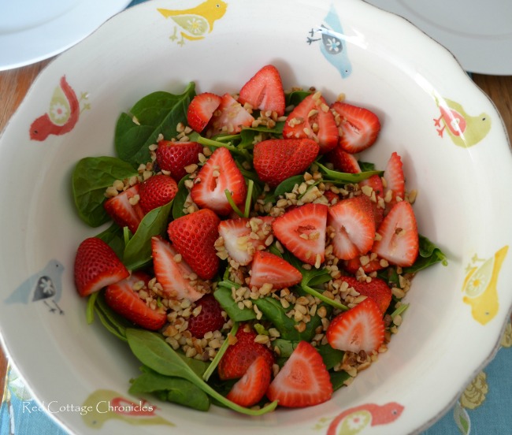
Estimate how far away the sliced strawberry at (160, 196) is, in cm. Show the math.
Edge pixels: (139, 202), (177, 184)
True size ≈ 2.5 cm
Size in the image = √((177 − 139)² + (202 − 184)²) = 42 px
Focal length ≈ 660 px
Depth = focal length × true size / size in the image = 660 × 2.5 / 42 = 39.3 cm
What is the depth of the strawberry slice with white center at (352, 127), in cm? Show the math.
Edge pixels: (353, 105), (353, 153)
True size ≈ 3.0 cm
Size in the image = 153 − 105 = 48 px
Depth = focal length × true size / size in the image = 660 × 3.0 / 48 = 41.2 cm
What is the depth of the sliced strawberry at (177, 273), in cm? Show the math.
Edge pixels: (151, 239), (200, 298)
True size ≈ 4.3 cm
Size in the image = √((200 − 151)² + (298 − 239)²) = 77 px
Depth = focal length × true size / size in the image = 660 × 4.3 / 77 = 36.9 cm
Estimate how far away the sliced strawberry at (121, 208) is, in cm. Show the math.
Edge pixels: (115, 195), (135, 232)
True size ≈ 2.5 cm
Size in the image = √((135 − 115)² + (232 − 195)²) = 42 px
Depth = focal length × true size / size in the image = 660 × 2.5 / 42 = 39.3 cm
